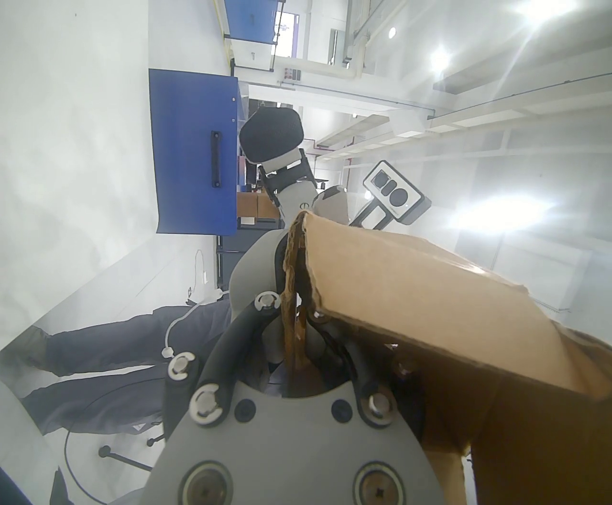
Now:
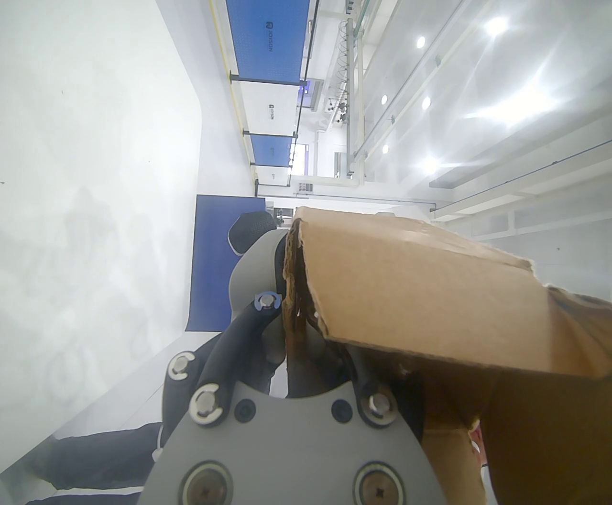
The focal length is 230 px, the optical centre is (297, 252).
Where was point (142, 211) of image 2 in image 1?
[75, 84]
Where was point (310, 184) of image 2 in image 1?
[297, 71]
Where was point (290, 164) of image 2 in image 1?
[275, 41]
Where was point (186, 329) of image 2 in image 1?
[157, 231]
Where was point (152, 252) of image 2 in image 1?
[98, 140]
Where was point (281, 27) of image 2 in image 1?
out of view
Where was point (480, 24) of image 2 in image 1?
out of view
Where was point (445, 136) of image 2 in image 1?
[463, 26]
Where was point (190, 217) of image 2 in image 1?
[143, 98]
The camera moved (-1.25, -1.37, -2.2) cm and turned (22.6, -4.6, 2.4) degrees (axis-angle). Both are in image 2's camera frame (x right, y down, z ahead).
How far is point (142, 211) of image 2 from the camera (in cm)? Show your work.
Same point in image 1: (75, 84)
Lens distortion: too large to triangulate
Estimated depth ≈ 35.5 cm
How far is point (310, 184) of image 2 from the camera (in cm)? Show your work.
Same point in image 1: (297, 71)
Lens distortion: small
With the camera's turn undone = (297, 71) rotated by (-22.6, 4.6, -2.4) degrees = (309, 187)
Shift in y = 187 − 184 = 3 px, too small to triangulate
Estimated depth ≈ 607.3 cm
